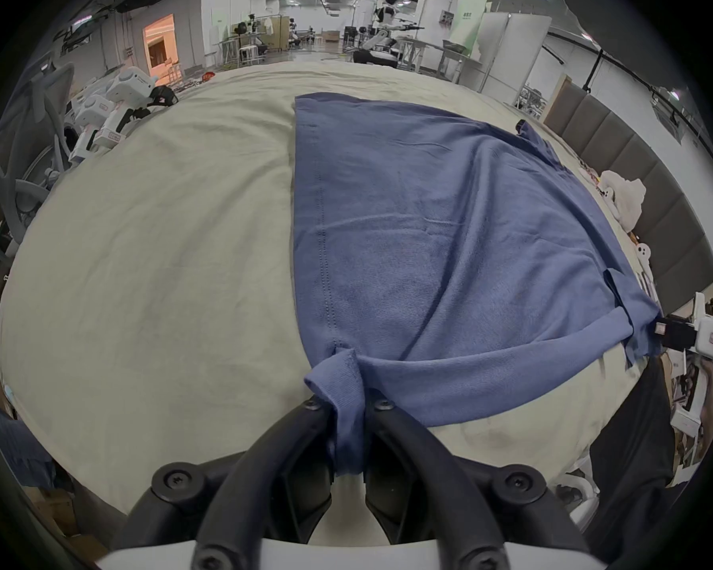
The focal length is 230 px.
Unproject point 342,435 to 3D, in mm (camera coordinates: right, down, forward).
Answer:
(-6, 65, 83)

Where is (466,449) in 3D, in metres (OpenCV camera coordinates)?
(0.070, 0.102, 0.105)

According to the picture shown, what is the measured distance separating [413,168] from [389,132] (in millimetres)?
83

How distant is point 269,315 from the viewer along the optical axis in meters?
0.118

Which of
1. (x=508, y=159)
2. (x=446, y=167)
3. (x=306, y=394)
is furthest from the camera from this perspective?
(x=508, y=159)

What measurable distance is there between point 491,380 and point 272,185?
0.699ft

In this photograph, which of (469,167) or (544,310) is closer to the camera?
(544,310)

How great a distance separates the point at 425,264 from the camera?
14.6 cm

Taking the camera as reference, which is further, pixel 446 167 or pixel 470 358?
pixel 446 167

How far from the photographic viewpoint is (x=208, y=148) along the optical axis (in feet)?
0.627

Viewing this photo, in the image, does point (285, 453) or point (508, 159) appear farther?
point (508, 159)

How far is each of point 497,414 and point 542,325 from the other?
80 millimetres

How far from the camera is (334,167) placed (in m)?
0.182

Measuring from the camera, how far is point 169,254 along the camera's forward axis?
0.408ft

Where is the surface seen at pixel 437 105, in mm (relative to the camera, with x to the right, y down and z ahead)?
(170, -375, 355)

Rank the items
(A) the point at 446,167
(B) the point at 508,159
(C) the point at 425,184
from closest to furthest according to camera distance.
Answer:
(C) the point at 425,184
(A) the point at 446,167
(B) the point at 508,159

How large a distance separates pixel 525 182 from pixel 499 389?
297 millimetres

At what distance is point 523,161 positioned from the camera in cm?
29.9

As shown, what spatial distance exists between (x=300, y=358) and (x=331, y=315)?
0.029 metres

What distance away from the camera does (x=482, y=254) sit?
0.161 m

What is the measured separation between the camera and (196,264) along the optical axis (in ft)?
0.405

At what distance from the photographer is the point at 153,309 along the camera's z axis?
10.5cm

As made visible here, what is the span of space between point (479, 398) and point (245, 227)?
191 millimetres
